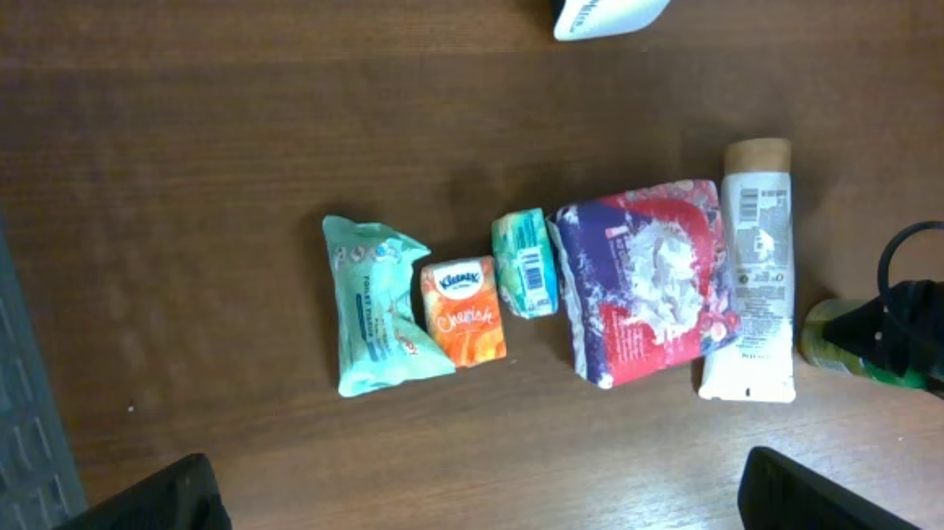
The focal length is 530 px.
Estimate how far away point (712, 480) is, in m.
0.458
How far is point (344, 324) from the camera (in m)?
0.359
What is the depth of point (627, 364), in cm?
37.8
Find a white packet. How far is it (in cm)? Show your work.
Position in the image: (747, 373)
Endpoints: (747, 173), (747, 399)
Span in the image = 399 − 173 = 226 px
True span ≈ 18.5 cm
Distance from the camera = focal length × true span ÷ span in the image = 530 × 18.5 ÷ 226 = 43.4 cm
